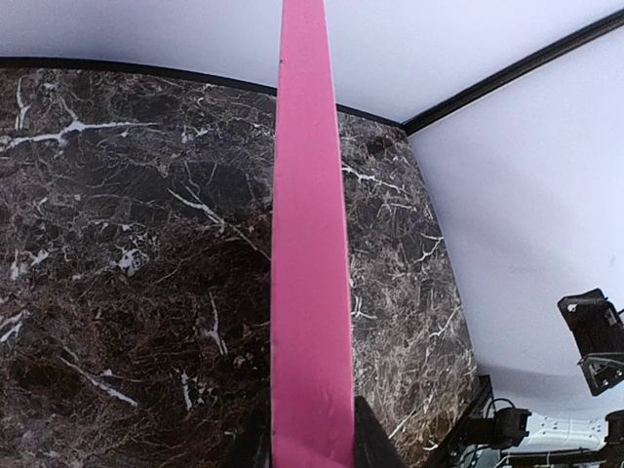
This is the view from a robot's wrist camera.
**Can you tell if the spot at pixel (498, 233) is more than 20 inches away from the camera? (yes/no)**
Yes

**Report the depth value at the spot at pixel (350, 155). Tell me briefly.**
24.0 inches from the camera.

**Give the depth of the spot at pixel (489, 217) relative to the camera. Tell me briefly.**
Roughly 29.7 inches.

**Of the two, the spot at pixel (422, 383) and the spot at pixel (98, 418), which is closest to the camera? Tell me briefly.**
Closer: the spot at pixel (98, 418)

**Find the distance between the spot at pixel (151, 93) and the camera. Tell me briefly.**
Somewhere near 14.5 inches.

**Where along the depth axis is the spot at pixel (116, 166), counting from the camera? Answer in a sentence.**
The spot at pixel (116, 166) sits about 12.5 inches away.

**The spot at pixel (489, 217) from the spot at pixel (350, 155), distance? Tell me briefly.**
About 16.6 inches.

